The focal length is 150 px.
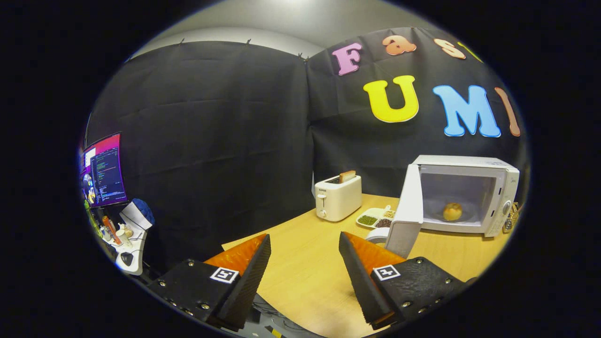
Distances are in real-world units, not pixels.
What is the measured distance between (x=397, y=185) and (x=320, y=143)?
0.59 metres

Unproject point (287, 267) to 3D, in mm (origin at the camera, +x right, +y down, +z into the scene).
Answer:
(-44, 267, 320)

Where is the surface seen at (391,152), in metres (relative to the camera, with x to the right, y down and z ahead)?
(0.448, -0.133, 0.703)

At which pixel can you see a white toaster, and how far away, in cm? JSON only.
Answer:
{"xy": [338, 197], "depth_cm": 52.0}

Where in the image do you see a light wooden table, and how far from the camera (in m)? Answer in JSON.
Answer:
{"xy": [310, 268], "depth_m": 0.311}

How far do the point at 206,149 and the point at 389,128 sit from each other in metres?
0.92

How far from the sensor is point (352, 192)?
575 millimetres

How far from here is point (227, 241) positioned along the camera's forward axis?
2.302ft

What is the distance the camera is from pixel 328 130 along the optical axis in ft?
3.16

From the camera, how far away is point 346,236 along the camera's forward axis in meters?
0.13

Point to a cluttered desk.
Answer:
(124,234)

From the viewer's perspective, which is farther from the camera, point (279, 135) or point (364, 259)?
point (279, 135)

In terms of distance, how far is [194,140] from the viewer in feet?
1.88

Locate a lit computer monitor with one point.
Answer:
[104,171]

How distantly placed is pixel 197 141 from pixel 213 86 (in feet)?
1.18

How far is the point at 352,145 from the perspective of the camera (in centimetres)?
86.5

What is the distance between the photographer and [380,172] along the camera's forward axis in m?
0.77

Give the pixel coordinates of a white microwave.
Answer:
(465, 195)

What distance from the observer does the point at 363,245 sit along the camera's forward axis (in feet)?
0.37

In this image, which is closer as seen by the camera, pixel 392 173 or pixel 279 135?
pixel 392 173

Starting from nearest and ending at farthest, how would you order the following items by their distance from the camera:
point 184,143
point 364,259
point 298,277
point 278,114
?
point 364,259
point 298,277
point 184,143
point 278,114

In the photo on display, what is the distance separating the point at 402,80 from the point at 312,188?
0.99 meters
